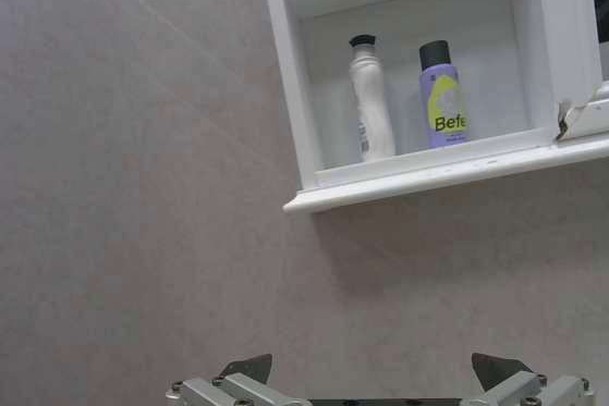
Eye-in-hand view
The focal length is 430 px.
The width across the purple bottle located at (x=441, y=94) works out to 0.04 metres.
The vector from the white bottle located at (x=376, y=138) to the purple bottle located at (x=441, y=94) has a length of 0.09 metres.
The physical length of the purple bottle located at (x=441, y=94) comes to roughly 0.12 metres.
